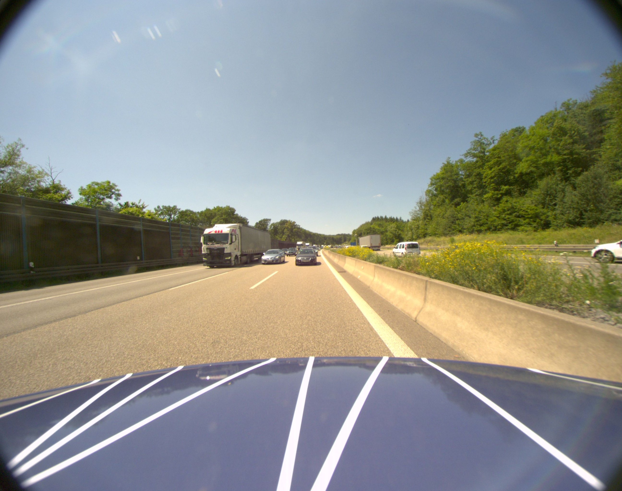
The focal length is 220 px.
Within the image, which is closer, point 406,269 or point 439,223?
point 406,269

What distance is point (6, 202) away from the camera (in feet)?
36.9

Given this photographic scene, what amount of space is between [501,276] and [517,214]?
37.9m

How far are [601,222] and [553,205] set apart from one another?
18.6 ft

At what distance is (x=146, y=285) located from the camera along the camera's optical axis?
11158 mm

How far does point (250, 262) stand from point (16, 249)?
15184mm

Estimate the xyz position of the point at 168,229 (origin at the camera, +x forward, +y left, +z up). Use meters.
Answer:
(23.66, 15.61, 2.05)

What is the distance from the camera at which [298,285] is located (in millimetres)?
9464

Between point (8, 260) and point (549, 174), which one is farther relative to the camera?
point (549, 174)

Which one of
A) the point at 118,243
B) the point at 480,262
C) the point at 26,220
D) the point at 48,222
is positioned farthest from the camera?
the point at 118,243

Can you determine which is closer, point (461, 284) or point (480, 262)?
point (480, 262)

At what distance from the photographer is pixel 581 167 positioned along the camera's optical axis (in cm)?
3143

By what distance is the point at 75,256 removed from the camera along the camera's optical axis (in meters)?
14.2

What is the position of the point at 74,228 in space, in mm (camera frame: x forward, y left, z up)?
(14305, 15576, 1254)

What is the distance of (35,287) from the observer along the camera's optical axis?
11.5 metres

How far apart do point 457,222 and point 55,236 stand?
52.8 meters

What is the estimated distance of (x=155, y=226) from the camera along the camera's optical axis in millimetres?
21774

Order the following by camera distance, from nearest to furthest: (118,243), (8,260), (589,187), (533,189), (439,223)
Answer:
(8,260), (118,243), (589,187), (533,189), (439,223)

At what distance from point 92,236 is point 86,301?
1099 cm

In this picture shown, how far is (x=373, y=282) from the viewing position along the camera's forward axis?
7.56 meters

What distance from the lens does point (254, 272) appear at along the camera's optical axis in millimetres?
15160

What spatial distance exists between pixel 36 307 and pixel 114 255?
39.1 ft

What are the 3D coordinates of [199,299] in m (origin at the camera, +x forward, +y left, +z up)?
(7.40, 3.81, -1.75)
